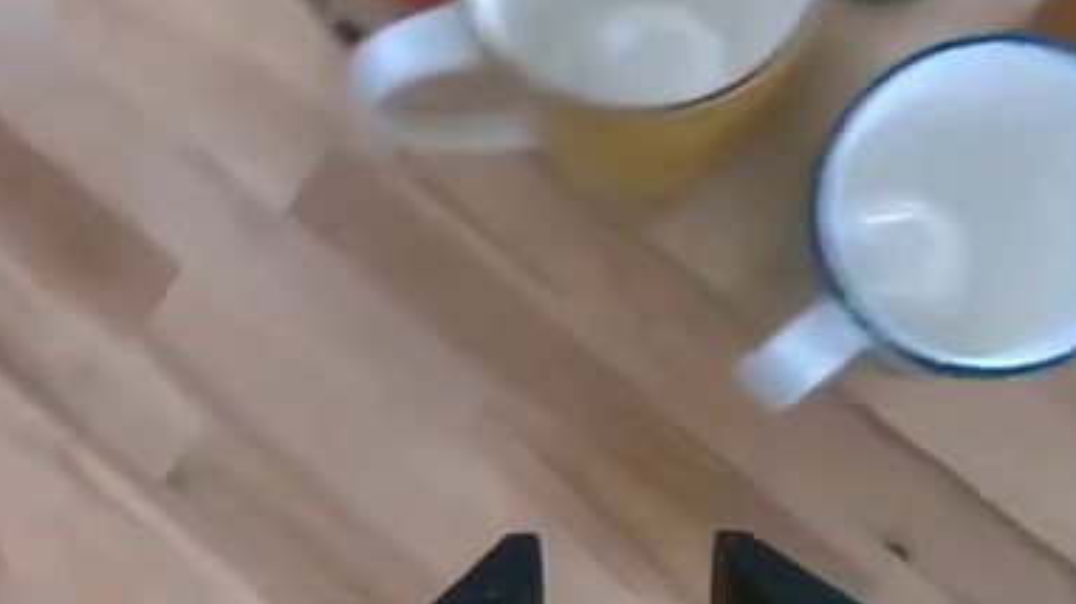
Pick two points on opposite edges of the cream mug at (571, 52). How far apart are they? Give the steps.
Actual size ≈ 11.2 cm
Opposite edges: (357, 52), (803, 52)
Size in the image = 803 - 357 = 446 px
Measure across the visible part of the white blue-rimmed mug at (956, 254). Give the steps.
Actual size ≈ 7.9 cm
Opposite edges: (928, 50), (974, 377)
Size in the image = √((974 - 928)² + (377 - 50)²) = 330 px
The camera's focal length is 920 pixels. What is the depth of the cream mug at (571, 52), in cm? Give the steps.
Distance = focal length × actual size / size in the image = 920 × 11.2 / 446 = 23.1 cm
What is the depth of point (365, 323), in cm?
38.4
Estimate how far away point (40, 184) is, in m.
0.398
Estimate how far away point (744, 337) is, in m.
0.372
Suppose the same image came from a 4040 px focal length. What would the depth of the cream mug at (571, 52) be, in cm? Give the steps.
Distance = focal length × actual size / size in the image = 4040 × 11.2 / 446 = 101.5 cm
